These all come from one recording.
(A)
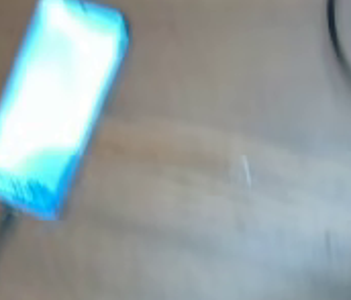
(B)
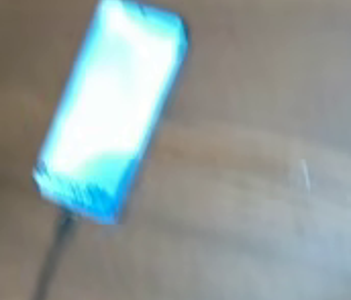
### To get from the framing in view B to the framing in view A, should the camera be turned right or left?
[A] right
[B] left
[A]

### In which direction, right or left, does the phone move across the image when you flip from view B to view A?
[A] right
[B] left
[B]

